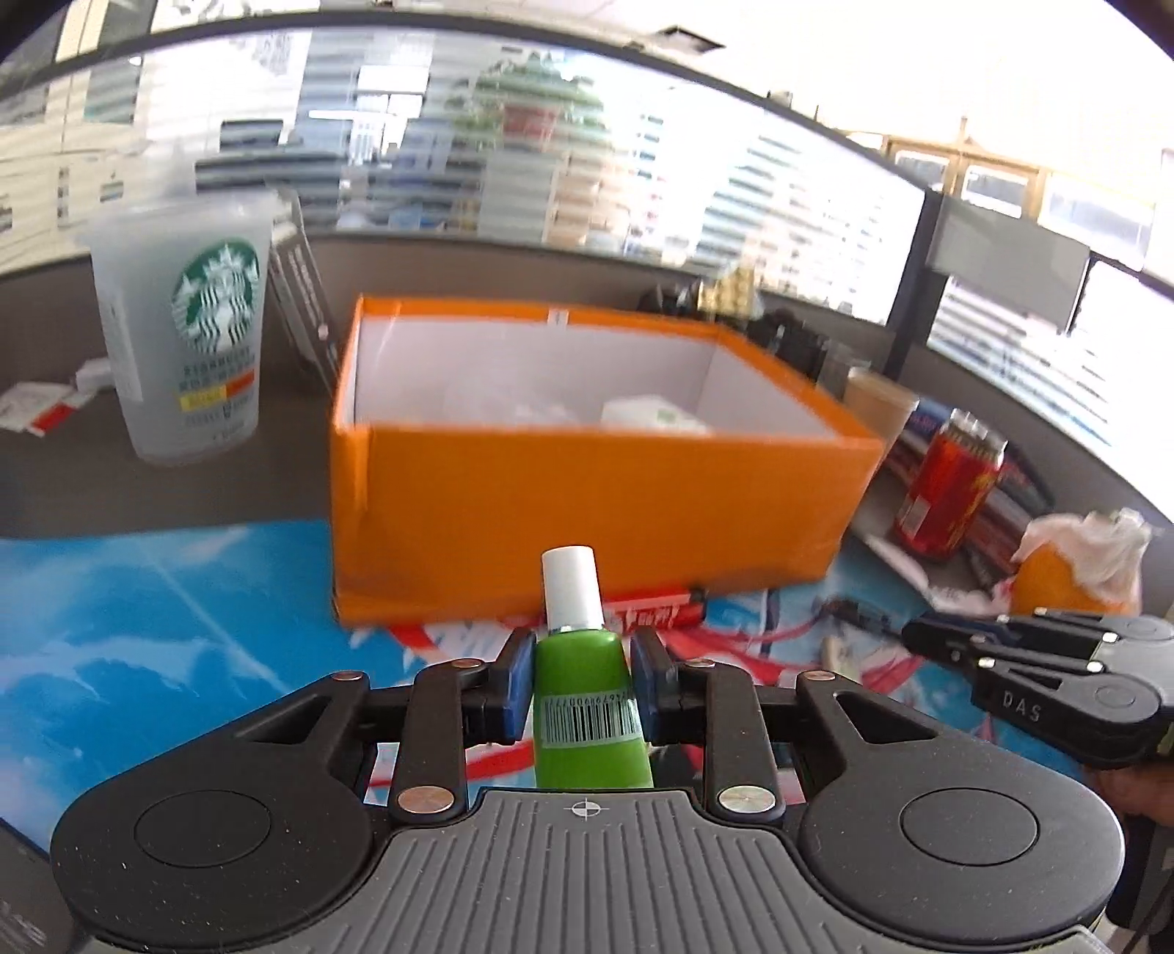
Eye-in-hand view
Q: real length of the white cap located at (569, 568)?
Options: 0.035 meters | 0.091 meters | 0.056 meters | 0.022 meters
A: 0.022 meters
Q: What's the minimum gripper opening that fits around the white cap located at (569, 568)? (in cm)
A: 1.4 centimeters
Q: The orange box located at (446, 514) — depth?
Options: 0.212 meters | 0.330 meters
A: 0.212 meters
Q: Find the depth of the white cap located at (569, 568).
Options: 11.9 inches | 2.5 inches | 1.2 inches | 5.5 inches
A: 5.5 inches
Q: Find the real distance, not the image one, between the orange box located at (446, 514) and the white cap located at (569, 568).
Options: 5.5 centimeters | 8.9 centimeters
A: 8.9 centimeters
